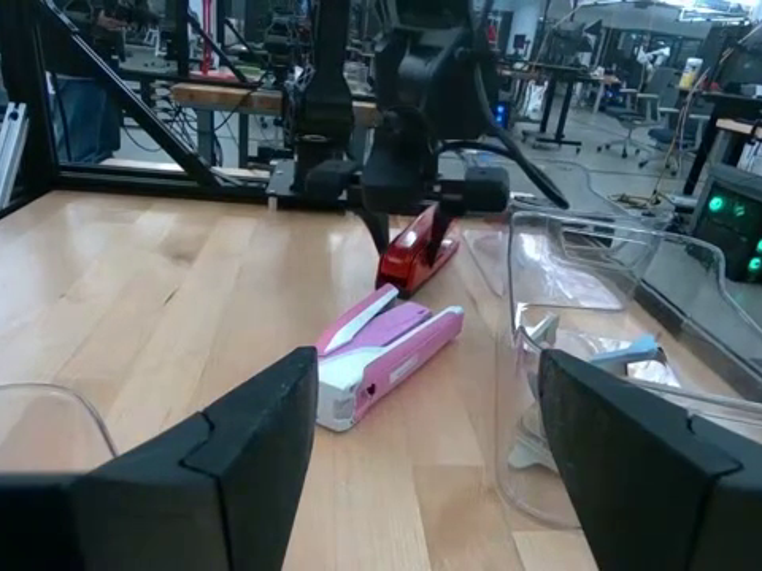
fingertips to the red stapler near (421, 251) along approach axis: 39.5cm
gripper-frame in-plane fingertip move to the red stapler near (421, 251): Right by 2.5cm / down by 9.4cm
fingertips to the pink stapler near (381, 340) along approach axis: 24.1cm
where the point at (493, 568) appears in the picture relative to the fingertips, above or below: Below
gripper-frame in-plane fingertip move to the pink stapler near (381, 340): Left by 1.3cm / down by 11.5cm
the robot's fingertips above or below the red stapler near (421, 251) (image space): Below
